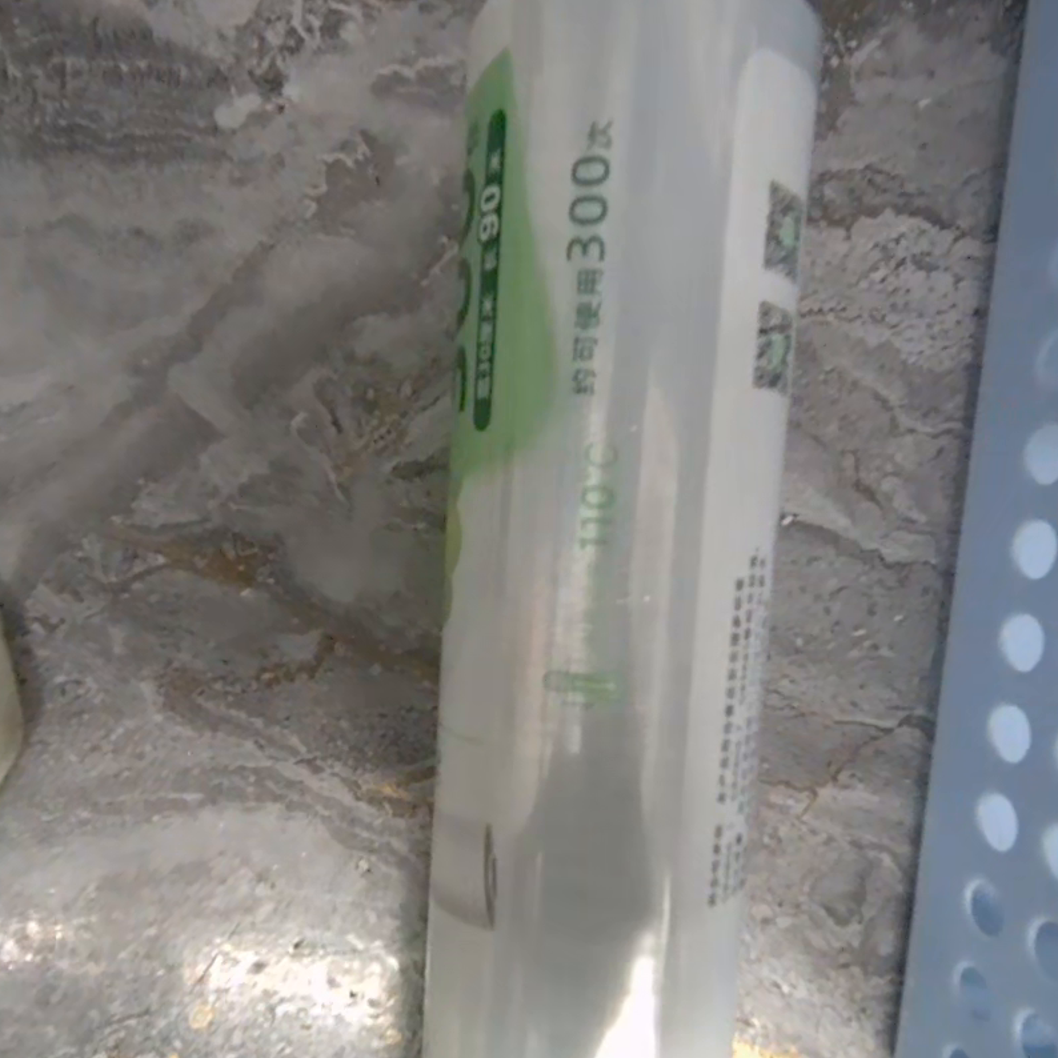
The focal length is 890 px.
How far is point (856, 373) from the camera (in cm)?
16.1
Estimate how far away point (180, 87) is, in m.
0.136
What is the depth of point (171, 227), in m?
0.138
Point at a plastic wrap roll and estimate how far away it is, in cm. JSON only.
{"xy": [640, 59], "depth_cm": 10.5}
